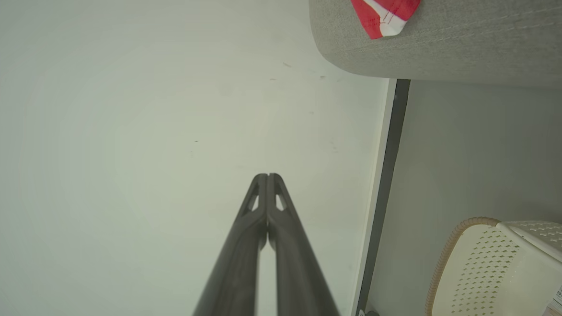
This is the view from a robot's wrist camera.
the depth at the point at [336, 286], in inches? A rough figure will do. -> 36 inches.
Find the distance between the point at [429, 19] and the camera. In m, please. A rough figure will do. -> 0.18 metres.
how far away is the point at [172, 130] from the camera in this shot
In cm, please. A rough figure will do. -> 61 centimetres.
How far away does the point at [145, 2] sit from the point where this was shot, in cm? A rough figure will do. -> 51 centimetres.
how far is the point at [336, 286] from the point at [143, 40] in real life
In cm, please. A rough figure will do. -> 105 centimetres.
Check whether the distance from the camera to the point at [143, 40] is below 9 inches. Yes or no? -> No.
